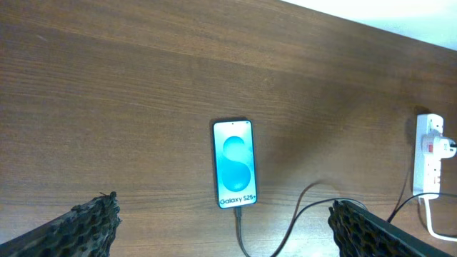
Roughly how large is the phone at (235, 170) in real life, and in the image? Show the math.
True size: about 15.9 cm
Endpoints: (231, 120), (238, 206)
Size in the image = sqrt((238 - 231)^2 + (206 - 120)^2) = 86 px
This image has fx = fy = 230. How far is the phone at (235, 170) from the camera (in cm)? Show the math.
Depth = focal length * true size / size in the image = 230 * 15.9 / 86 = 42.5 cm
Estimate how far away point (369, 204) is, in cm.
53.2
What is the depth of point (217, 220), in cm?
42.5
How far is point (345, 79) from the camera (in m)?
0.521
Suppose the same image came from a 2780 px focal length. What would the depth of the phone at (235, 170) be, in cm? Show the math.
Depth = focal length * true size / size in the image = 2780 * 15.9 / 86 = 514.0 cm
